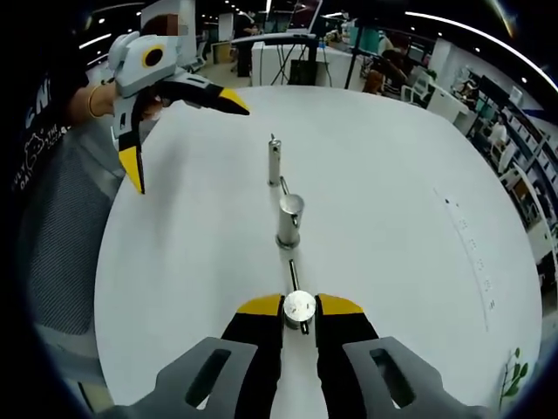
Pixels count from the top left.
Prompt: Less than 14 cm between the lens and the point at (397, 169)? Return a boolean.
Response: false

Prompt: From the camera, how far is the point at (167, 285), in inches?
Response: 6.1 in

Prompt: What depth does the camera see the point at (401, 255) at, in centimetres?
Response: 19.3 cm

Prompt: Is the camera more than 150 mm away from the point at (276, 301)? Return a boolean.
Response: false

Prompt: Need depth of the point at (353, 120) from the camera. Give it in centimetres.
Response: 36.8 cm

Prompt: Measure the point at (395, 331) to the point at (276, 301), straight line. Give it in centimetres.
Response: 14.6 cm

